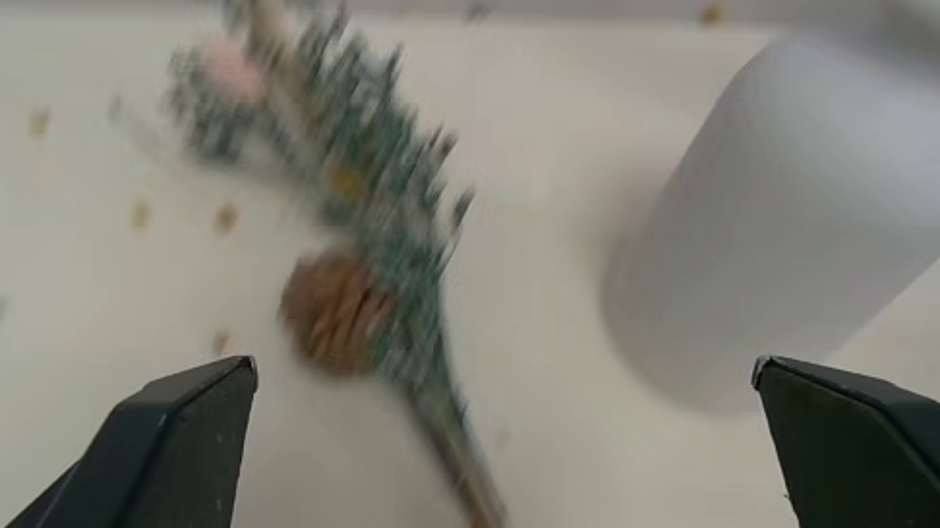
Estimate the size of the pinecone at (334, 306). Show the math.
Physical size ≈ 3.5 cm
Edges: (315, 362), (354, 253)
Size in pixels = sqrt((354 - 315)^2 + (362 - 253)^2) = 116 px
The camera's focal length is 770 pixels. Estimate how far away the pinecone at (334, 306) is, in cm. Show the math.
Depth = focal length * physical size / size in pixels = 770 * 3.5 / 116 = 23.2 cm
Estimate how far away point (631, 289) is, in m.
0.26
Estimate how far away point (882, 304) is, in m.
0.22
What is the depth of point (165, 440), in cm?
7.4
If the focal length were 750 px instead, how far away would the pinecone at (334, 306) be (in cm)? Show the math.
Depth = focal length * physical size / size in pixels = 750 * 3.5 / 116 = 22.6 cm
